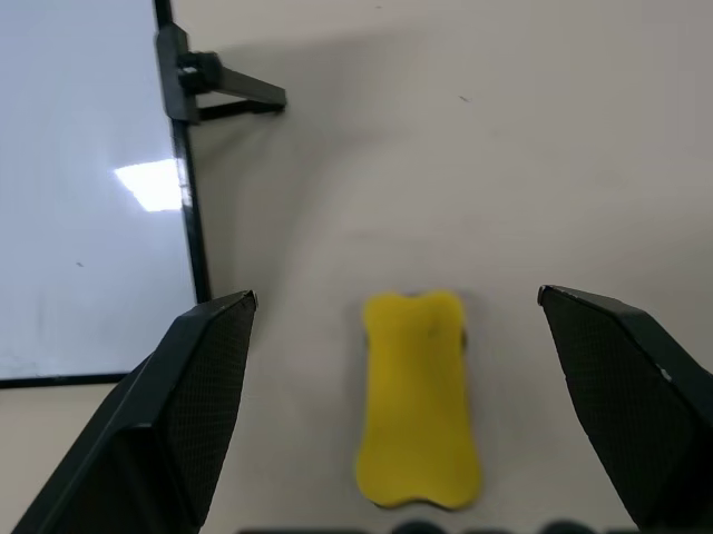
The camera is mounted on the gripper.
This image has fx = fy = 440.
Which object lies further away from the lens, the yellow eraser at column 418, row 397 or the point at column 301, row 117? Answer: the point at column 301, row 117
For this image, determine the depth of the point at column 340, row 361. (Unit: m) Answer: approx. 0.182 metres
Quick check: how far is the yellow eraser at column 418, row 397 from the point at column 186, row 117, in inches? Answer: approx. 4.9 inches
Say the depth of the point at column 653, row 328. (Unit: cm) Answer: approx. 7.3 centimetres
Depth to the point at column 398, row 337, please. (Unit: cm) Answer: approx. 16.0 centimetres
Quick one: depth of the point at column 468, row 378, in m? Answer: approx. 0.169 metres
